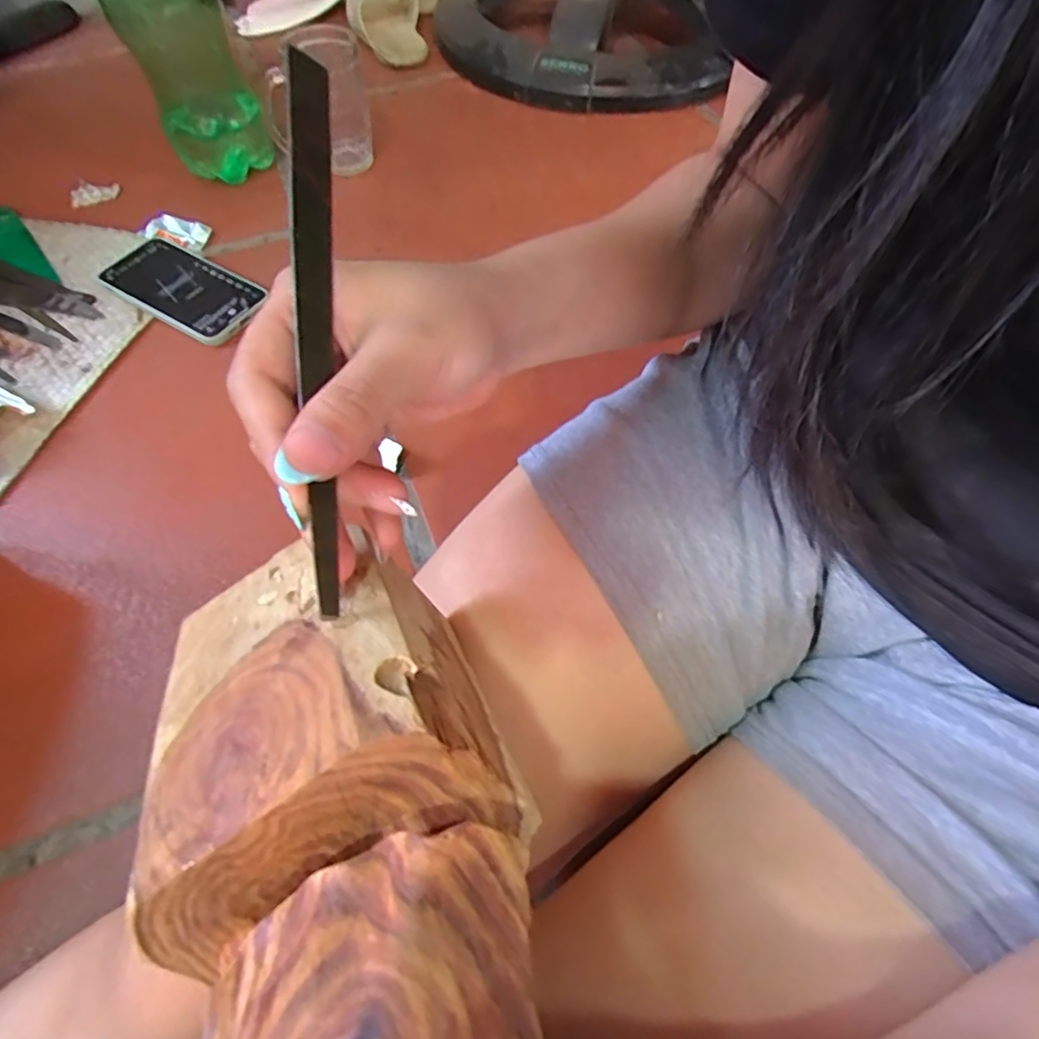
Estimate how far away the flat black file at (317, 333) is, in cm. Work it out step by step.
Opposite edges: (309, 57), (320, 612)
True size ≈ 17.5 cm
Size in the image = √((320 − 309)² + (612 − 57)²) = 555 px
Focal length ≈ 580 px
Distance = focal length × true size ÷ size in the image = 580 × 17.5 ÷ 555 = 18.3 cm
